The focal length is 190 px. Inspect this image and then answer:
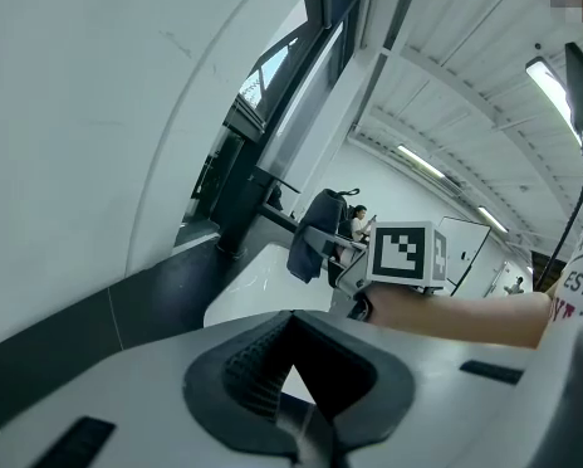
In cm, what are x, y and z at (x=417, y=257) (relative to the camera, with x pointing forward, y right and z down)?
(16.7, 12.3, 2.4)

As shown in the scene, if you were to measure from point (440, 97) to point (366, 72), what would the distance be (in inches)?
50.88

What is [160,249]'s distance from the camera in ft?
0.92

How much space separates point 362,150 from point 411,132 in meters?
1.19

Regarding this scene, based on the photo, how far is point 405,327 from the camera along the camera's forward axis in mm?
171

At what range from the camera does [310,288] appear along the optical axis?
0.46 m

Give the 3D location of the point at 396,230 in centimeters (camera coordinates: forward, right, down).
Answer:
(18.6, 11.1, -0.2)

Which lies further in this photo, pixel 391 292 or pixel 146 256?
pixel 146 256

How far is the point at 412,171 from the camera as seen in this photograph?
12.646 ft

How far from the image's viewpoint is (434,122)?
7.978 feet

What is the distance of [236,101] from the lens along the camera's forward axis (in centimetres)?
62.8

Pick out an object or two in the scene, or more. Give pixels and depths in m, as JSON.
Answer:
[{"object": "sink", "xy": [256, 286], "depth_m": 0.362}, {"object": "hanging cloth", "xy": [308, 249], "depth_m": 0.298}]

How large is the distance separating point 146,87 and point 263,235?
492 mm

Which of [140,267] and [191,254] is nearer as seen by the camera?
[140,267]

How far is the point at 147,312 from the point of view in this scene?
0.582 ft

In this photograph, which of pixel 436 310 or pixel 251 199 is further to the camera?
pixel 251 199

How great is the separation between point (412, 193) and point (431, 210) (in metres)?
0.68

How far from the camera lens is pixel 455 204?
3.82m
